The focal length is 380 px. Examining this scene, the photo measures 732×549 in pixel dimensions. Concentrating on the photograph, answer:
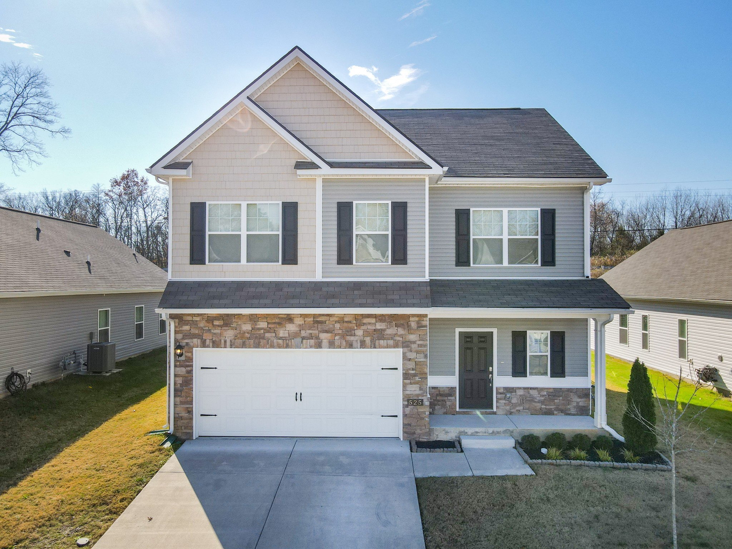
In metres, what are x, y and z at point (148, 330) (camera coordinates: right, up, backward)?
(-10.42, -2.68, -18.25)

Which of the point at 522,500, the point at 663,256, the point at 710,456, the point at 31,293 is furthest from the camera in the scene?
the point at 663,256

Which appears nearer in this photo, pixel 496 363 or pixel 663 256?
pixel 496 363

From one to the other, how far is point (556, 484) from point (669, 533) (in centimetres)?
166

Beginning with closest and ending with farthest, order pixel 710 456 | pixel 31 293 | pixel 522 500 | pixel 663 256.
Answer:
pixel 522 500, pixel 710 456, pixel 31 293, pixel 663 256

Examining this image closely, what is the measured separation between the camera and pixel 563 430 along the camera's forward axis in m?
8.80

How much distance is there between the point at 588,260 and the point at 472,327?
3.56 meters

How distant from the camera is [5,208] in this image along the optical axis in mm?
14883

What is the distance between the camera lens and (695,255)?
15195 mm

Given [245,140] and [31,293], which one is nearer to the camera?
[245,140]

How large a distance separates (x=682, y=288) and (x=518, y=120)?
8738 mm

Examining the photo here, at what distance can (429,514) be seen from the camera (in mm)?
6246

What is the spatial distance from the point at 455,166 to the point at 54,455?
450 inches

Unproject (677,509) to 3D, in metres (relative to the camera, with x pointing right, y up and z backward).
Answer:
(5.22, -3.93, -6.38)

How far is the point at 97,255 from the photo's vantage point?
16734 mm

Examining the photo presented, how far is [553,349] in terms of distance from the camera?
9977 mm

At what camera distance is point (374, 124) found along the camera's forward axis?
9.30 meters

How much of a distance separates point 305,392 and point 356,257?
3415mm

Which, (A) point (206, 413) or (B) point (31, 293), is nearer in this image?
(A) point (206, 413)

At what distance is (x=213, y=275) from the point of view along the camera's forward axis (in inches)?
356

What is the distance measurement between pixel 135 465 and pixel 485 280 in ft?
29.2

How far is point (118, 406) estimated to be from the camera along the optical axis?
36.2ft

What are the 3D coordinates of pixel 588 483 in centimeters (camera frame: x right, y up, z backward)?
(414, -389, -710)
